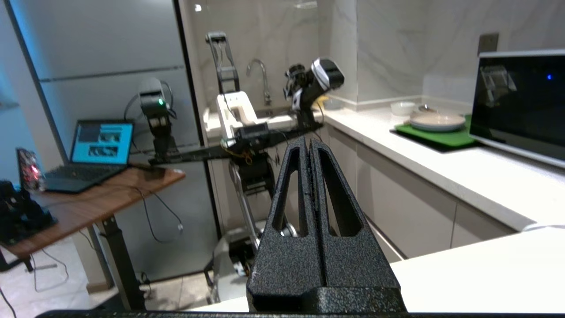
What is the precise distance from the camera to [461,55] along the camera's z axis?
52.93 inches

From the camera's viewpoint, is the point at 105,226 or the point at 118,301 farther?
the point at 118,301

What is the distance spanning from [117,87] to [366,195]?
129.0 cm

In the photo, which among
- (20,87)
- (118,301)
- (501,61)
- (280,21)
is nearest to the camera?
(501,61)

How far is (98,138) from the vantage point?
1.27 meters

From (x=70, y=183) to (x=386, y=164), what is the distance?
119.4 centimetres

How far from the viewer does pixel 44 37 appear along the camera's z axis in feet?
4.10

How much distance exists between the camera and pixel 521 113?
75.0 cm

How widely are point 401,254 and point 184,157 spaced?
3.067ft

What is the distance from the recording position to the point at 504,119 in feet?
2.62

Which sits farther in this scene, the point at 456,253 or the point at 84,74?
the point at 84,74

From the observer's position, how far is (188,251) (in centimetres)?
175.3

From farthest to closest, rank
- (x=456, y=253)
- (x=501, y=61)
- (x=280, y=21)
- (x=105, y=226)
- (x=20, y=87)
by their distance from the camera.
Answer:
(x=280, y=21), (x=20, y=87), (x=105, y=226), (x=501, y=61), (x=456, y=253)

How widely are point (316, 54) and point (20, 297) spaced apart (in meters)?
2.48

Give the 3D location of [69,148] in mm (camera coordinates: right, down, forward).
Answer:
(-1092, -81, 1446)

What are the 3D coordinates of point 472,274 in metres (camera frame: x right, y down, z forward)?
(0.284, 0.165, 0.430)

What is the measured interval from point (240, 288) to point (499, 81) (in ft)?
4.06

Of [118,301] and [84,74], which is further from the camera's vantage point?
[118,301]

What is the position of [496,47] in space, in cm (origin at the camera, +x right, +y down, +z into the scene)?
(86.4, -47.8, 115.7)

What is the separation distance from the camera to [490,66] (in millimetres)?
806

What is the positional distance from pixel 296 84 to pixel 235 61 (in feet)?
2.65

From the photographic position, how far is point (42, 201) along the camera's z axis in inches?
38.22

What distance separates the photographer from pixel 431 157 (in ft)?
2.90
